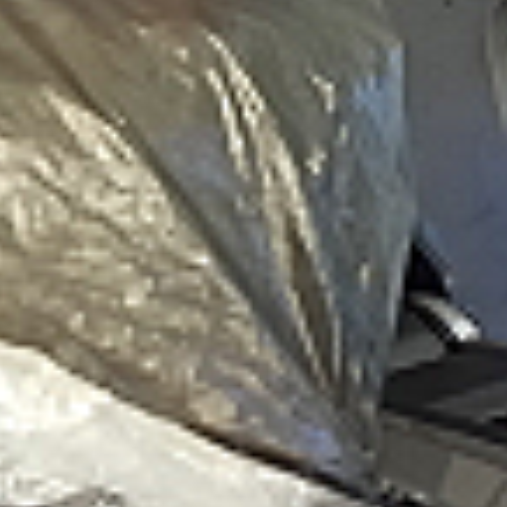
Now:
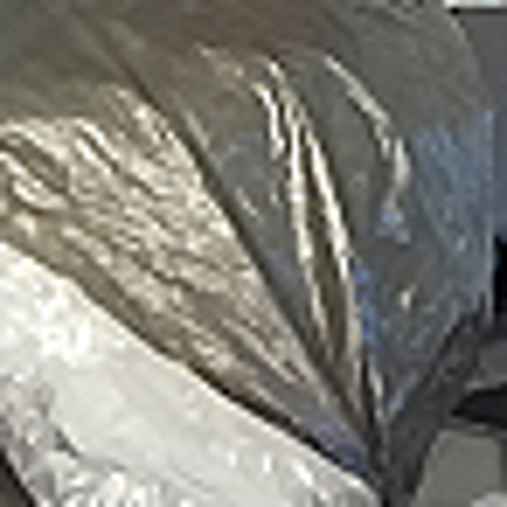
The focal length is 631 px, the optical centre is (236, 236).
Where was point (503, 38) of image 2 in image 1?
[416, 19]
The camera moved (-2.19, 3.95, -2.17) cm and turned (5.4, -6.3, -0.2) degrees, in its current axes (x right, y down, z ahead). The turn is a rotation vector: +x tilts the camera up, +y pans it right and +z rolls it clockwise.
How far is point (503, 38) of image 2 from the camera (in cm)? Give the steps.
Same point in image 1: (416, 19)
Lens distortion: small
Corrected for the turn = (416, 19) rotated by (-5.4, 6.3, 0.2) degrees = (488, 78)
Disparity in y = 78 - 38 = 40 px
Pixels from centre = 78 - 236 = -158 px
Depth = (focal length · move down - pixels from centre · move ahead) / disparity = (631 · 3.95 - (-158) · (-2.17)) / 40 = (2492.45 - 342.86) / 40 = 2149.59 / 40 = 53.7 cm
